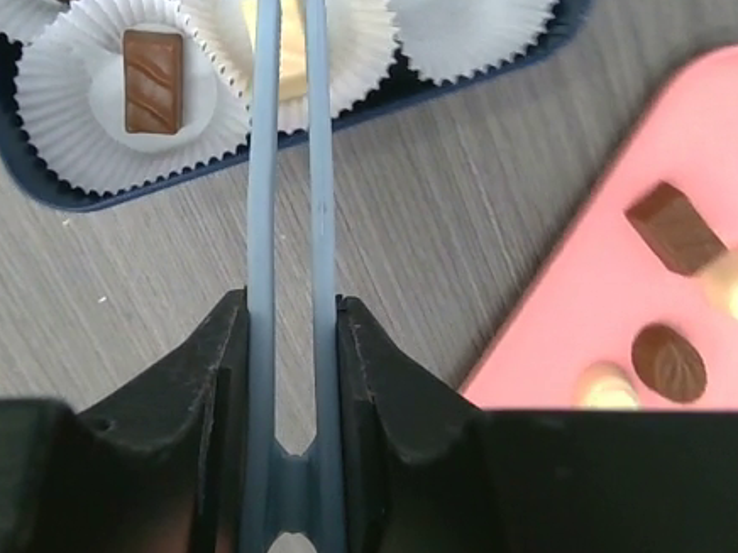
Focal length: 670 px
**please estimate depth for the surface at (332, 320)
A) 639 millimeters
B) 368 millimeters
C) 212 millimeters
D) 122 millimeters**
D) 122 millimeters

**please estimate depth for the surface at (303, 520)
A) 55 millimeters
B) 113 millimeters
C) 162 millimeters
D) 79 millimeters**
B) 113 millimeters

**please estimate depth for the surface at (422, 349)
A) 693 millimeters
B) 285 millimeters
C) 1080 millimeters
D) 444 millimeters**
B) 285 millimeters

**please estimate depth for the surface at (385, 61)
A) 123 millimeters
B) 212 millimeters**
B) 212 millimeters

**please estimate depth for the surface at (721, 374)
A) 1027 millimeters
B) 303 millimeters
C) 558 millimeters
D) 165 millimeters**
B) 303 millimeters

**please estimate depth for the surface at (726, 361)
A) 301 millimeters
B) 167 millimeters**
A) 301 millimeters

